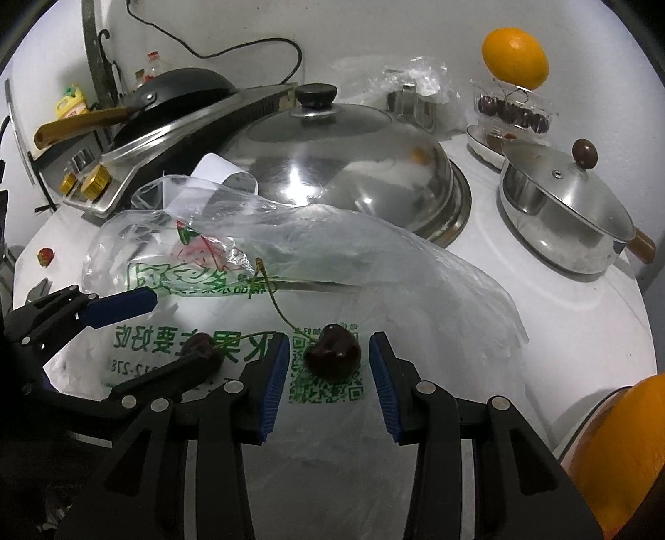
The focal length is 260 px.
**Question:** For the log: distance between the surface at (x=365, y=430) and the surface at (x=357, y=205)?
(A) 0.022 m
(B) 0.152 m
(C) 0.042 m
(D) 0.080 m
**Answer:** (B)

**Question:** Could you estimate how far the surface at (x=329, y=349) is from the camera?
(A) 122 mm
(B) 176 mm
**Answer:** (A)

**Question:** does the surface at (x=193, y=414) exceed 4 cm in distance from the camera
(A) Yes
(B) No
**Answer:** (A)

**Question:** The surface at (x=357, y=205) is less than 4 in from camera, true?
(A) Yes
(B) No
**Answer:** (B)

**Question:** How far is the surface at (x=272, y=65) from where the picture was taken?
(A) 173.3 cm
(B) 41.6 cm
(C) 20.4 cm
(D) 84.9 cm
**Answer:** (B)

